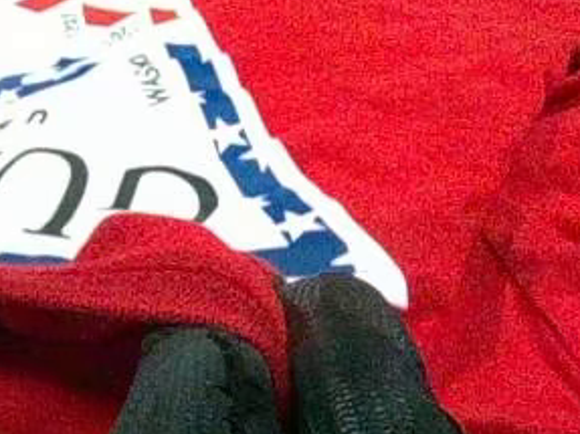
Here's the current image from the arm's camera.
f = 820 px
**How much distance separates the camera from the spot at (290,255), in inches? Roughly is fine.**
8 in.

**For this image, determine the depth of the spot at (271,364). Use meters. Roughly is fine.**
0.08 m.

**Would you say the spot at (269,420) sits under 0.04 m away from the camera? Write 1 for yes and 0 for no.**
0

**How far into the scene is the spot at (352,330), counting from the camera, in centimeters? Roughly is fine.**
8 cm.

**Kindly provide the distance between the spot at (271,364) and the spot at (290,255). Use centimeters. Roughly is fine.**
11 cm.

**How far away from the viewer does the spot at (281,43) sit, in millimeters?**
292 mm.

